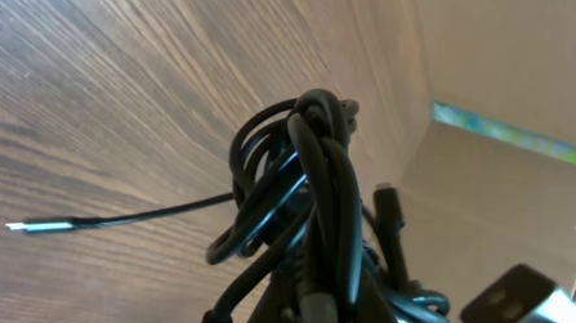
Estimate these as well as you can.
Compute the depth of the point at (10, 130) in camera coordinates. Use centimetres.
approximately 32.1 centimetres

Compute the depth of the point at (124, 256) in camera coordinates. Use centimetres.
approximately 44.3 centimetres

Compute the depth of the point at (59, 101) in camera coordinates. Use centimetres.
approximately 33.9 centimetres

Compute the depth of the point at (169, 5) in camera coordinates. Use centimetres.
approximately 37.7 centimetres

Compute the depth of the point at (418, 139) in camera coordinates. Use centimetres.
approximately 102.9 centimetres

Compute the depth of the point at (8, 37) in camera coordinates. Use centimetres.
approximately 29.7 centimetres

